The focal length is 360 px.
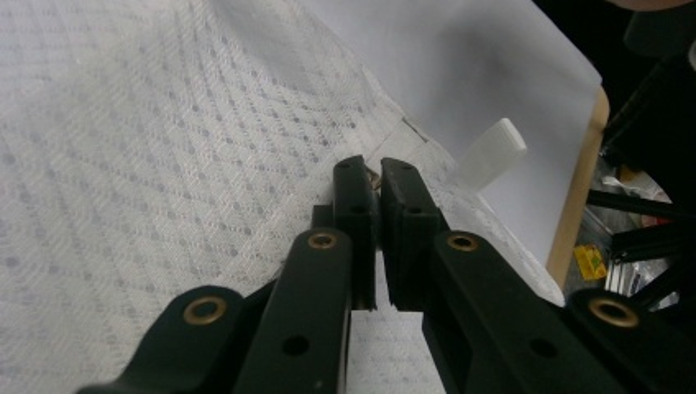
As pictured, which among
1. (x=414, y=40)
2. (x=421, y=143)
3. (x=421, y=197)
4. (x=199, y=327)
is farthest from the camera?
(x=414, y=40)

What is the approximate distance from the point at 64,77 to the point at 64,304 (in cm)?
6.6

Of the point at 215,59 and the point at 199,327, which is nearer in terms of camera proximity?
the point at 199,327

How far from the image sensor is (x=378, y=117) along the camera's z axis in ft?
0.493

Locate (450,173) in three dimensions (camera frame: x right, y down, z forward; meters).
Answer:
(0.046, -0.011, 0.159)

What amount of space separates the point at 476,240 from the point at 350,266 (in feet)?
0.093

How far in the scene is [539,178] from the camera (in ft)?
0.611

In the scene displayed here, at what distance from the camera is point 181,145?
0.375 feet

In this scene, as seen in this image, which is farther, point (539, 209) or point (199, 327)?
point (539, 209)

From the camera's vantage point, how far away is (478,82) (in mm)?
193

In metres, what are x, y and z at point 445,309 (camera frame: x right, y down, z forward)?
(0.020, 0.023, 0.073)

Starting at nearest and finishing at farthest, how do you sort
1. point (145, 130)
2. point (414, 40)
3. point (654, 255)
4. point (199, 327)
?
point (199, 327) < point (145, 130) < point (414, 40) < point (654, 255)

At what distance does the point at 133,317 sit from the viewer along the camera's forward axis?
0.308ft

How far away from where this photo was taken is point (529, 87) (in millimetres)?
213

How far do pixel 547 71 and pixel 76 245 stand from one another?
259mm

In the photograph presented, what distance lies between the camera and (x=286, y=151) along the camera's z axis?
12.8cm

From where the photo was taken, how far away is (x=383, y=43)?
0.172m

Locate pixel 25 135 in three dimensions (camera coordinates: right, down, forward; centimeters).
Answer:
(-8.7, -1.7, 9.6)

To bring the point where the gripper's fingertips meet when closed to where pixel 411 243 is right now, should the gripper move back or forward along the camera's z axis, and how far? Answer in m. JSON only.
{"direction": "back", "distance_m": 0.028}

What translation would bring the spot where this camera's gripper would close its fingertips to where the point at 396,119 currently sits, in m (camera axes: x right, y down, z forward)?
(0.011, -0.036, 0.043)

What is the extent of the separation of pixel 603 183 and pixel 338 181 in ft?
5.656

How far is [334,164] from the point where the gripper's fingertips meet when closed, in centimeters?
2.5

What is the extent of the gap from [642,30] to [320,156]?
14.6cm

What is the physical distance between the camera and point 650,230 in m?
1.265

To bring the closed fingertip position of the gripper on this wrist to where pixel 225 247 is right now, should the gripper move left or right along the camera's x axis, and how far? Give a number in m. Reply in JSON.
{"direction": "left", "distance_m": 0.047}

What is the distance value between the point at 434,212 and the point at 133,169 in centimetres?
8.8

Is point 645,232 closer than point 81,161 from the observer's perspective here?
No
